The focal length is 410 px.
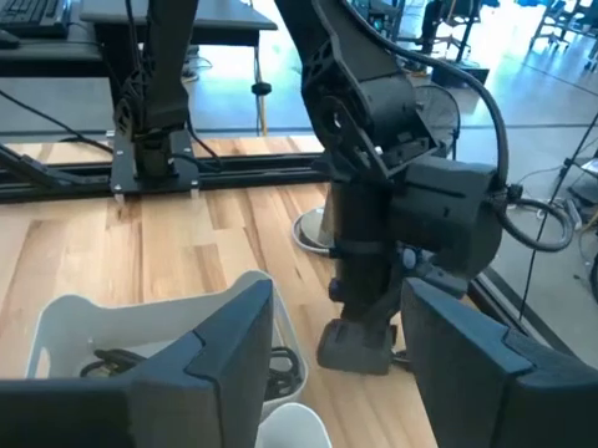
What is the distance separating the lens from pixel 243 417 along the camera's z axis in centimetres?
7.2

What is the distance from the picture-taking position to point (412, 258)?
317mm

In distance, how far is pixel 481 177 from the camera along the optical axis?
0.255m

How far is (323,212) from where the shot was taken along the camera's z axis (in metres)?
0.595

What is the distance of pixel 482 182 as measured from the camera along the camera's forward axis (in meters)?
0.254

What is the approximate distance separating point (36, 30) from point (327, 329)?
1.030m

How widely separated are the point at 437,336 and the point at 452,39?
533.9 cm

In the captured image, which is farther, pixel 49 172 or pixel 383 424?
pixel 49 172

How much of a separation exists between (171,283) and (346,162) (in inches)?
11.07

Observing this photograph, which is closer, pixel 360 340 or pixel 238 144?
pixel 360 340

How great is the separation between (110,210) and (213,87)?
3067 millimetres

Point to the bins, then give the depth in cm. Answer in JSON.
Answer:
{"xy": [146, 336], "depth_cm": 38.8}

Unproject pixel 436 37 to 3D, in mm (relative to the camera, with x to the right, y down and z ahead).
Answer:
(1608, -2172, 4685)

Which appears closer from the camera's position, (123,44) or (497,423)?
(497,423)

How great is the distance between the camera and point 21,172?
53.9 centimetres

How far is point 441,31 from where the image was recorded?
471.7 cm

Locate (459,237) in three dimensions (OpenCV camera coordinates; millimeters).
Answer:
(103, 8, 258)

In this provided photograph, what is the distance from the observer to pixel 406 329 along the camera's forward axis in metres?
0.102
